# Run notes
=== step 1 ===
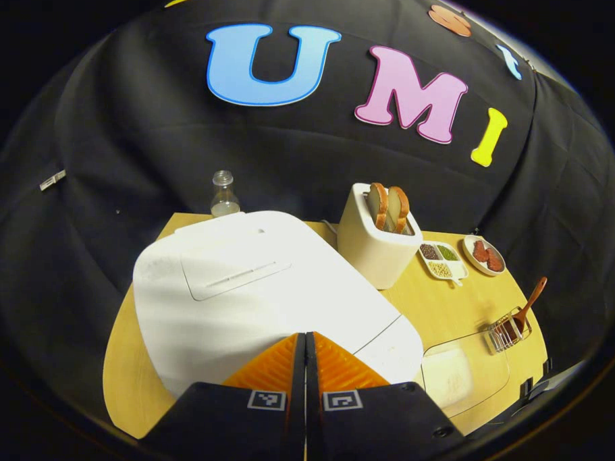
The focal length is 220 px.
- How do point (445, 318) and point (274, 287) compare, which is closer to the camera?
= point (274, 287)
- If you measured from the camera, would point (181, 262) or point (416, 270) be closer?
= point (181, 262)
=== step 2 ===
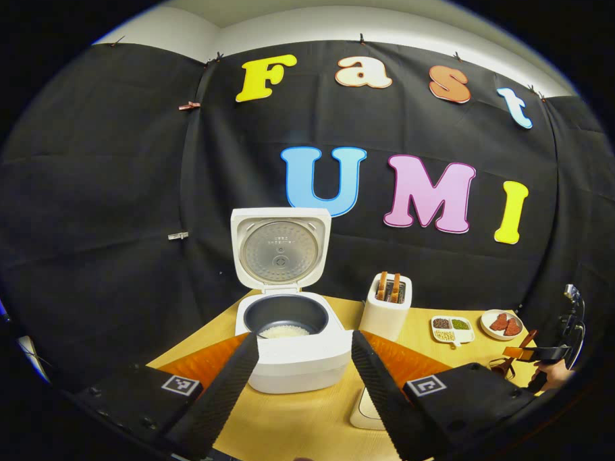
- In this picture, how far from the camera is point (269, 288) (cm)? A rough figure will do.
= 57
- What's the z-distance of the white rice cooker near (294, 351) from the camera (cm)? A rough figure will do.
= 32
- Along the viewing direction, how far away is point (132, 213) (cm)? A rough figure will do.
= 66
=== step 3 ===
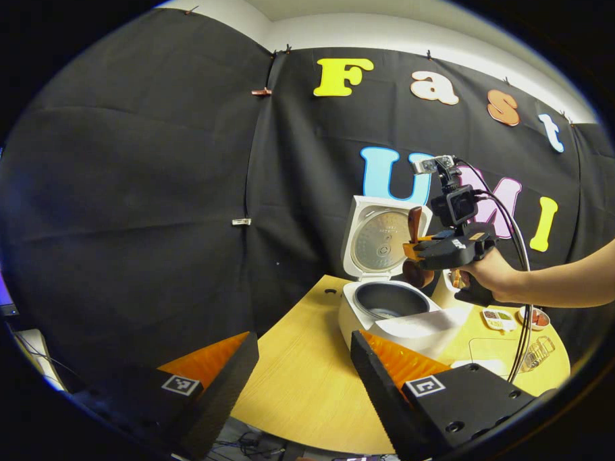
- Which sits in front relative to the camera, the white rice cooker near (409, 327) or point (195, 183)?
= white rice cooker near (409, 327)
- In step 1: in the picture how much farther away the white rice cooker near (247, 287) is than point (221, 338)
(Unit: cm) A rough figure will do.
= 5
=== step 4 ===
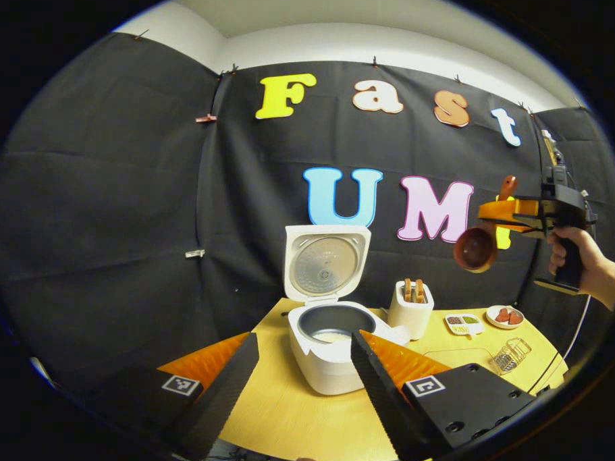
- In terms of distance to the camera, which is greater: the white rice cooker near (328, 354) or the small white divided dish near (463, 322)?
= small white divided dish
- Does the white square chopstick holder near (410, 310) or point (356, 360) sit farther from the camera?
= white square chopstick holder near (410, 310)
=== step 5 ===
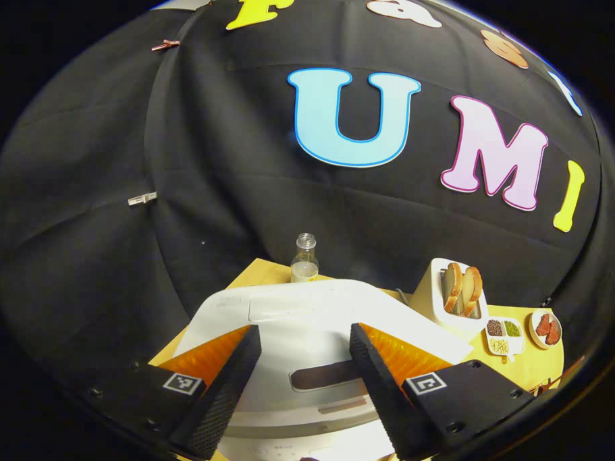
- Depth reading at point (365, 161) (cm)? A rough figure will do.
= 49
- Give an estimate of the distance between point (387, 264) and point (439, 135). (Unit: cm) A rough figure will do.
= 43
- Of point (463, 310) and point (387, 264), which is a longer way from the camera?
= point (387, 264)
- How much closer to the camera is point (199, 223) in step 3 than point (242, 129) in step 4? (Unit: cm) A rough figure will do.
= 15
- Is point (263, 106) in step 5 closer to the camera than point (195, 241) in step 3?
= Yes
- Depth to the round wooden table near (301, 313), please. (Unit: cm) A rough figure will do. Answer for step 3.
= 64
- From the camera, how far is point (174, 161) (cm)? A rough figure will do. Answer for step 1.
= 47
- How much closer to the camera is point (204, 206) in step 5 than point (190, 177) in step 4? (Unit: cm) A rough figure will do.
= 20
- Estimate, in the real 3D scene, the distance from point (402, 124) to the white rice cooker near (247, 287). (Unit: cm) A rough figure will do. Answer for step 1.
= 58
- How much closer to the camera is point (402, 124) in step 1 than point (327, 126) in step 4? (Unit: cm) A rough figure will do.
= 37
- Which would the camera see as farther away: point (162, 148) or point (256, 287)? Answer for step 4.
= point (256, 287)
